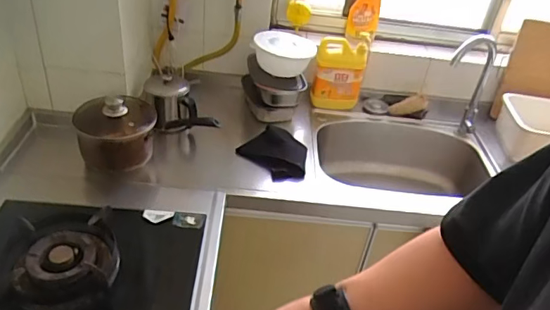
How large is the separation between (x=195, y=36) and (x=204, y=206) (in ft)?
1.803

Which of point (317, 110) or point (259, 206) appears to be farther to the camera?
point (317, 110)

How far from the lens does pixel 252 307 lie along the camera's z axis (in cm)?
146.8

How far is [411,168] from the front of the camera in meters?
1.654

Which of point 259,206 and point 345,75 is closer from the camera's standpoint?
point 259,206

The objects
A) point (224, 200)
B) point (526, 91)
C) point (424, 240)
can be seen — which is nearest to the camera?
point (424, 240)

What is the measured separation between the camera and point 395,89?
5.673ft

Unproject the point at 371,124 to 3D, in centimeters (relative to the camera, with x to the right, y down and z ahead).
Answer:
(32.5, -10.4, 158.6)

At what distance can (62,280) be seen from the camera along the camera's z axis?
2.788 ft

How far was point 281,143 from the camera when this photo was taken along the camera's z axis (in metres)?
1.259

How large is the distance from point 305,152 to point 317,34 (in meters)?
0.533

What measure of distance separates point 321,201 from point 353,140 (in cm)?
45.9

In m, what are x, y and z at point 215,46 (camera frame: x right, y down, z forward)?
(-0.189, -0.344, 1.492)

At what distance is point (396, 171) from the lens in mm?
1663

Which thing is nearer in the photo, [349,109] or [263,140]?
[263,140]

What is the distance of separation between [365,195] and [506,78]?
800 mm

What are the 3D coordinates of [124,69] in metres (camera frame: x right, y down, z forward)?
(-0.389, -0.221, 1.210)

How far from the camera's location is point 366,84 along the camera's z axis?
1.697 meters

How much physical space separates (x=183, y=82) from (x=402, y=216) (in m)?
0.696

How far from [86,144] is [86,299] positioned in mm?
372

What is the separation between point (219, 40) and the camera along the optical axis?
1.475 meters

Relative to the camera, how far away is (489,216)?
395mm

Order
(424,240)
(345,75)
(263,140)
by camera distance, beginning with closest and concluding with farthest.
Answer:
1. (424,240)
2. (263,140)
3. (345,75)
